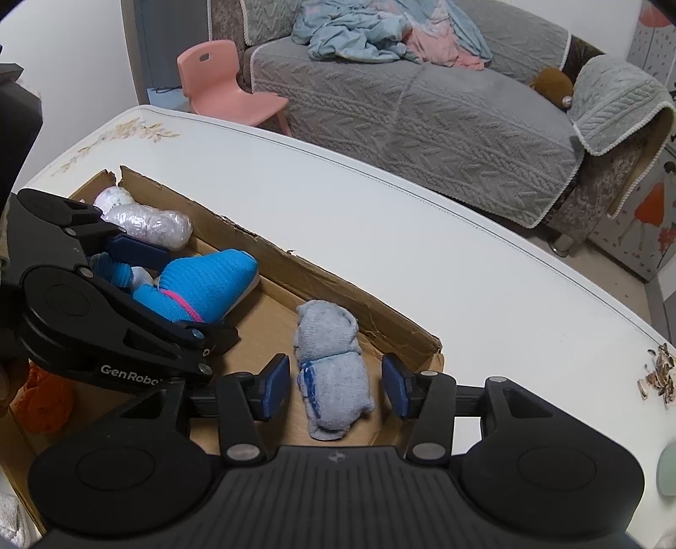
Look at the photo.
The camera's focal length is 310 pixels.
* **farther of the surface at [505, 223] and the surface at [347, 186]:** surface at [505, 223]
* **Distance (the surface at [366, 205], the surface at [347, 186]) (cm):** 3.2
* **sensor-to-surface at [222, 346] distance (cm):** 17.5
